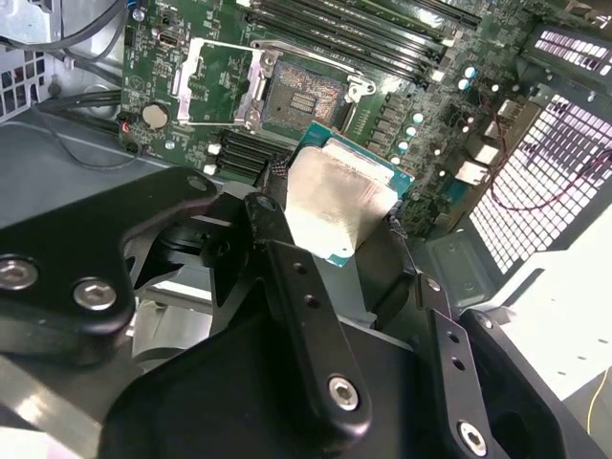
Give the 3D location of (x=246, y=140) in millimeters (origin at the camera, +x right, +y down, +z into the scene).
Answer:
(-50, -76, 328)

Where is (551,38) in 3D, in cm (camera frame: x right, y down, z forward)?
(16.7, -12.8, 25.3)

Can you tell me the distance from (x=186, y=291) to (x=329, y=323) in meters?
0.175

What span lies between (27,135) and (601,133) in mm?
411

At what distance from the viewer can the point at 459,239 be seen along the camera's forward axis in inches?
12.43

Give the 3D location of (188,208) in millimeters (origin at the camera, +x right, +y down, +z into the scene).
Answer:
(-29, -5, 95)

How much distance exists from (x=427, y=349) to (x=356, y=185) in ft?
0.229

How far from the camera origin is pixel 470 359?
0.085 metres

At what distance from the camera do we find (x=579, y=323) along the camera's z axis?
0.479 m

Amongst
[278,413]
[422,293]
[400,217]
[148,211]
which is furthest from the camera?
[400,217]

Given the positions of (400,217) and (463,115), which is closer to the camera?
(463,115)

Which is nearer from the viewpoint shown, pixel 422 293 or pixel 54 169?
pixel 422 293

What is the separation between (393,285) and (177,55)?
0.259 m

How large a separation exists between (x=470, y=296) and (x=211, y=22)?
0.272 meters

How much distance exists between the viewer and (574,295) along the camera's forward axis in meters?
0.450

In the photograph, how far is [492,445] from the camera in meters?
0.065

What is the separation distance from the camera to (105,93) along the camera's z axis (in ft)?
1.044

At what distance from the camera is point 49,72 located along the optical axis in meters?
0.309

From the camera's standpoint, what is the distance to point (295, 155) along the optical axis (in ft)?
0.450

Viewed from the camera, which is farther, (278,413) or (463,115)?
(463,115)

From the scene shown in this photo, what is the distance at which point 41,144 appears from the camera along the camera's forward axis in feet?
0.997

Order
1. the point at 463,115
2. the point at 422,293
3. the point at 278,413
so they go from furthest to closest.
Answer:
the point at 463,115
the point at 422,293
the point at 278,413
